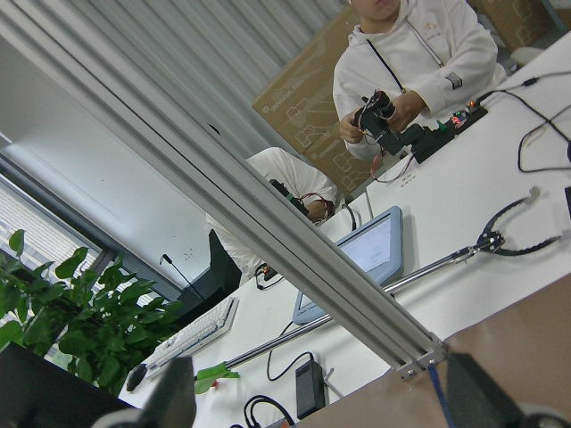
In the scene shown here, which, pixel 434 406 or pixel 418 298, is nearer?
pixel 434 406

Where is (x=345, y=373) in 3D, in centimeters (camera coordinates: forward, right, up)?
(73.1, 10.3, -28.1)

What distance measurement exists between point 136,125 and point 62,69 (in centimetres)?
7.3

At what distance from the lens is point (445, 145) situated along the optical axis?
3.325 feet

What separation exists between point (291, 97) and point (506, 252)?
2.326 metres

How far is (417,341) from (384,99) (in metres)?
0.748

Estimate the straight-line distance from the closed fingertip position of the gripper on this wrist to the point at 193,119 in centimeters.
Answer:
28.5

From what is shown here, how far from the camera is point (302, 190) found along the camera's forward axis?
1428 mm

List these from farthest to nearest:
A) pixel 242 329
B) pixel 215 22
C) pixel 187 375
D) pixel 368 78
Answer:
pixel 215 22, pixel 368 78, pixel 242 329, pixel 187 375

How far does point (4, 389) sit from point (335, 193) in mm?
1026

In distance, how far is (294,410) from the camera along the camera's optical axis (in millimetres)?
755

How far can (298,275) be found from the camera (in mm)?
453

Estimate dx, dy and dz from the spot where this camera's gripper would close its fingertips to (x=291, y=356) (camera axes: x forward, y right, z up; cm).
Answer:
(72.4, -0.3, -24.6)

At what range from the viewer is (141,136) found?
388 mm

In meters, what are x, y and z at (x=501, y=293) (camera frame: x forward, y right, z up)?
(0.607, 0.314, -0.117)

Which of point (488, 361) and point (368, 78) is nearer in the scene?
point (488, 361)

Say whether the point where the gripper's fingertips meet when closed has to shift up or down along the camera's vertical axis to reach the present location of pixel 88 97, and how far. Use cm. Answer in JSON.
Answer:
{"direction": "up", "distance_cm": 16.1}

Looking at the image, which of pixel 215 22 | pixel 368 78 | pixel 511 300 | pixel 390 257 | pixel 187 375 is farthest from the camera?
pixel 215 22

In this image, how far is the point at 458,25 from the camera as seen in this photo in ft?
4.288

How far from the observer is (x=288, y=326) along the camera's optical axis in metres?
0.967

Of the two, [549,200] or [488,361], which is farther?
[549,200]

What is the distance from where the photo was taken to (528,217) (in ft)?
2.188

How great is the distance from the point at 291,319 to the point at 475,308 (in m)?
0.470

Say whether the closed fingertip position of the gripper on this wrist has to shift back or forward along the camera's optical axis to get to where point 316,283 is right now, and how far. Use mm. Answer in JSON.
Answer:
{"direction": "forward", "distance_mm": 295}

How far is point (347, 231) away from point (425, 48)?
26.82 inches

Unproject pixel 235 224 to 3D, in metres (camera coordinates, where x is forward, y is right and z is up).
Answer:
(0.427, -0.053, -0.011)

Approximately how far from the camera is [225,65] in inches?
123.34
